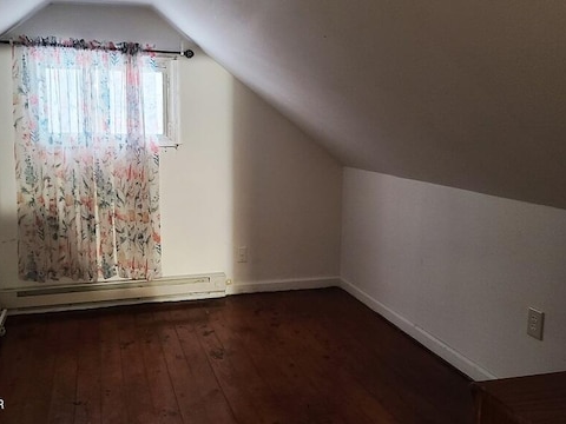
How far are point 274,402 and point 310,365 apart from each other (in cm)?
40

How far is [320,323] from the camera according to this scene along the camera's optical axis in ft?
10.1

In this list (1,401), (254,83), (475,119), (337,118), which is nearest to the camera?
(475,119)

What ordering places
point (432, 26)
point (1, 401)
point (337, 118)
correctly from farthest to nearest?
point (337, 118)
point (1, 401)
point (432, 26)

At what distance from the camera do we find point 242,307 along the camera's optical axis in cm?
332

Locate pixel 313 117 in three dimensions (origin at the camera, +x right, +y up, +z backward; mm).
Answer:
(179, 574, -2934)

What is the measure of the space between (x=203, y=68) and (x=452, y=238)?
6.36ft

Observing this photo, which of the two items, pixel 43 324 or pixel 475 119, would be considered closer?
pixel 475 119

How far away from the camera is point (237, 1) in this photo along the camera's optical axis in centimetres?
195

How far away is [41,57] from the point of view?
9.19 feet

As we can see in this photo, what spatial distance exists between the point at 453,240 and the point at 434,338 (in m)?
0.57

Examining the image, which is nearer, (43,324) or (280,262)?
(43,324)

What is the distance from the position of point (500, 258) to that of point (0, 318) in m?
2.75

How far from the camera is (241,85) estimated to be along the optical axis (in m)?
3.36

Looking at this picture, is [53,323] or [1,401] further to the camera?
[53,323]

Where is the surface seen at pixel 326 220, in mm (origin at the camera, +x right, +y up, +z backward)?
(326, -68, -3724)

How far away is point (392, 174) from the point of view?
3034 millimetres

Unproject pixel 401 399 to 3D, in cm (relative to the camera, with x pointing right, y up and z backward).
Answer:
(53, -85, -222)

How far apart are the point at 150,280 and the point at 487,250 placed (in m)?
2.11

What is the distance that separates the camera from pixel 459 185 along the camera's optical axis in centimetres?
242

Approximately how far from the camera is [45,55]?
281cm

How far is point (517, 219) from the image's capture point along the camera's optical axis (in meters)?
2.14

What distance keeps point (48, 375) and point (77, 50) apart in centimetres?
188
